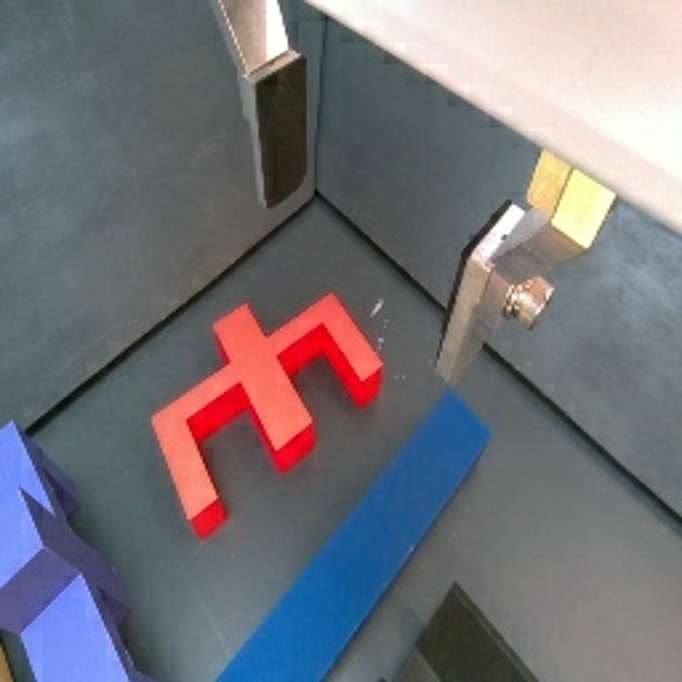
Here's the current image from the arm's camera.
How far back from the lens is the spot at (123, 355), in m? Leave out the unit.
0.35
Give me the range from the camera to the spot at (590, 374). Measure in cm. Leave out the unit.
31
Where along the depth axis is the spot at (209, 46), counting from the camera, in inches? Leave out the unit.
15
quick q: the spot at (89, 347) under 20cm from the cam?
No
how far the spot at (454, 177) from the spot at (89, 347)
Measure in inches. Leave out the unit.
12
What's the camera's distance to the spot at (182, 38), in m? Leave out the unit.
0.36
